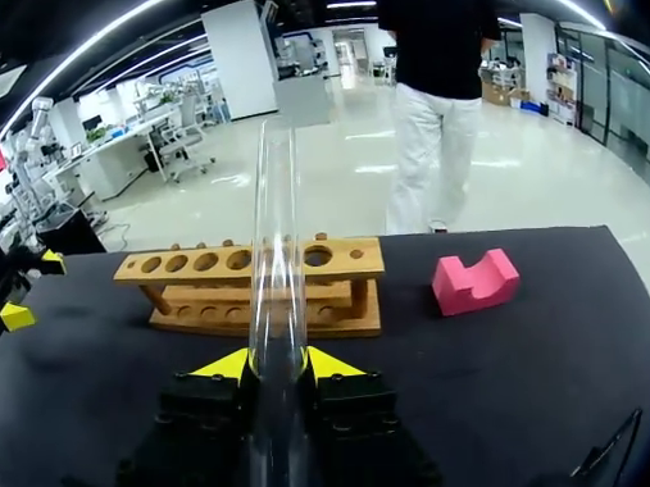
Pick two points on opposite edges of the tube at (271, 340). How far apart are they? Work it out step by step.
True size ≈ 2.0 cm
Opposite edges: (250, 340), (305, 340)
Size in the image = 305 − 250 = 55 px
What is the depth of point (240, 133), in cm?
380.2
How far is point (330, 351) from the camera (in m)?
0.221
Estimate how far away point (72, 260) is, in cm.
44.7
